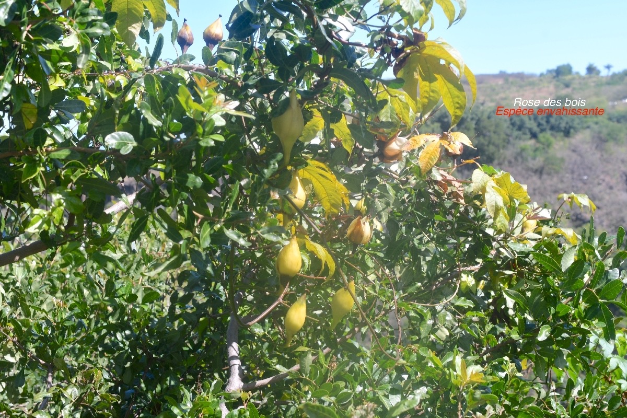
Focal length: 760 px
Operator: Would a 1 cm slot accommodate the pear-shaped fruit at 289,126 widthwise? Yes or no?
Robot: No
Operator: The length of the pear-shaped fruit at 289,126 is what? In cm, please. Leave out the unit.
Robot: 6.1
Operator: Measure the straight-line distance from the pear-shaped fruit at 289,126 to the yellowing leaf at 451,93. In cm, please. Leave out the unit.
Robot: 13.4
